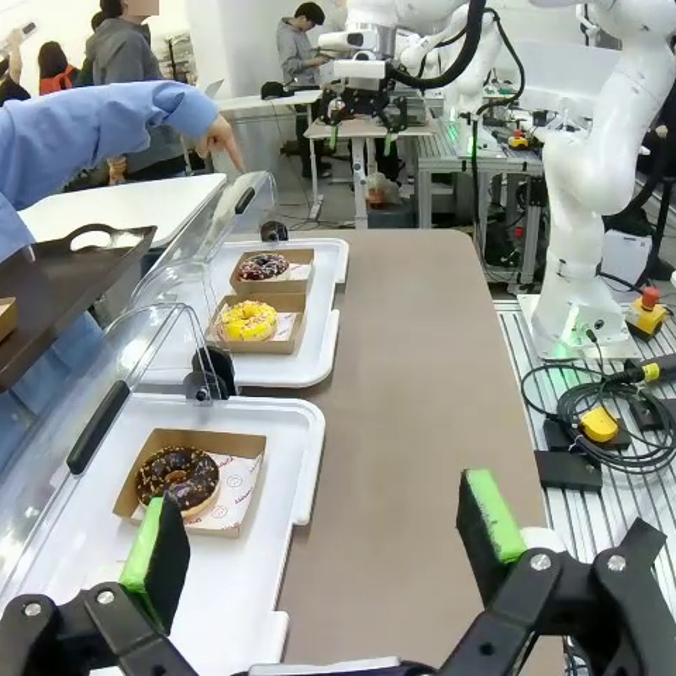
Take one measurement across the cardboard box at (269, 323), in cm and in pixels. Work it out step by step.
Real span: about 14.3 cm
Opposite edges: (210, 323), (302, 323)
Apparent span = 302 - 210 = 92 px
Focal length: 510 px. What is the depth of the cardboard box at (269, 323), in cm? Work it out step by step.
Depth = focal length * real span / apparent span = 510 * 14.3 / 92 = 79.3 cm
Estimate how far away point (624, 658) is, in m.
0.064
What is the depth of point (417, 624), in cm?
39.4
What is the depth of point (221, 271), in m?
0.993
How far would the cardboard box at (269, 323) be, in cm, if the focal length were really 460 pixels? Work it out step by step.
Depth = focal length * real span / apparent span = 460 * 14.3 / 92 = 71.5 cm
